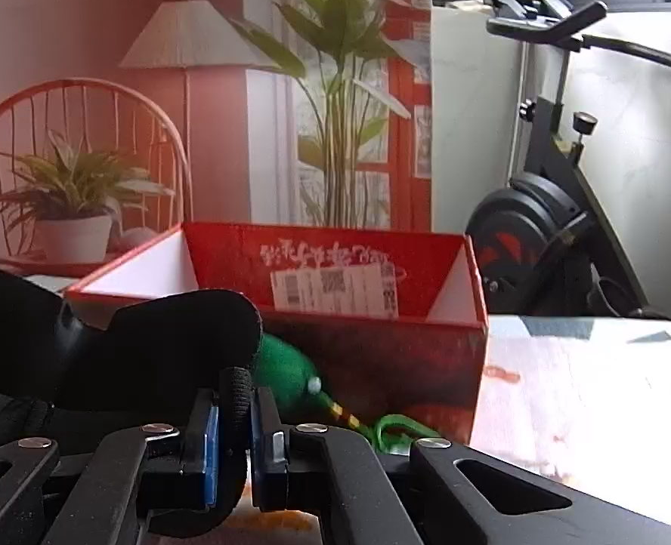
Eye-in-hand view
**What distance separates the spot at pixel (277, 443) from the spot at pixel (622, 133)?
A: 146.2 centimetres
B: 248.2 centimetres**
A

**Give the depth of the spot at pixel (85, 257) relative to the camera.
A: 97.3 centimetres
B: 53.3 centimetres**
A

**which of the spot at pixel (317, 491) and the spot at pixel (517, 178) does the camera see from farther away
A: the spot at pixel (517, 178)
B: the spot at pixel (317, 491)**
A

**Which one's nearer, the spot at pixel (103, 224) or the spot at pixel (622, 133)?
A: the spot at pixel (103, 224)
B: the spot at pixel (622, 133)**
A

